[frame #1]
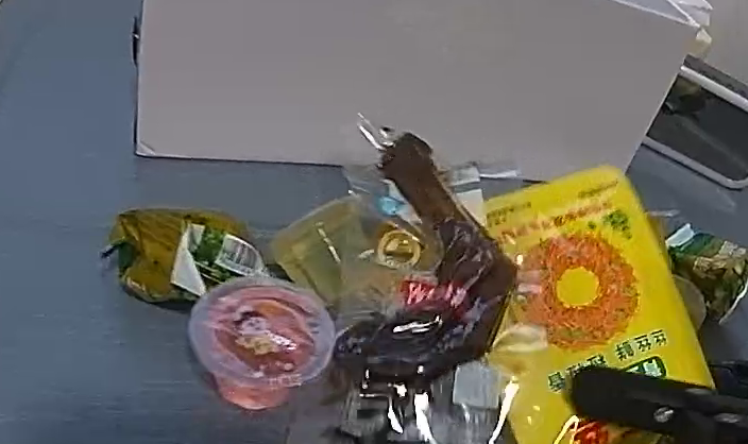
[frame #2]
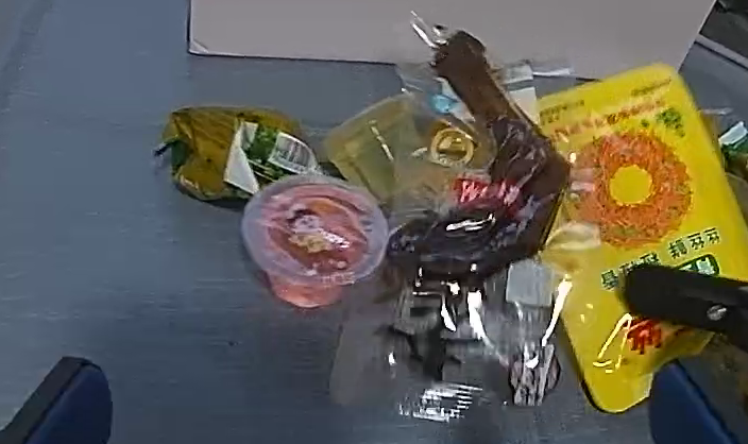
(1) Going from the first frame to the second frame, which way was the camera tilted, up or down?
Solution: down
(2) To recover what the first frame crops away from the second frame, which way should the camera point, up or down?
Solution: down
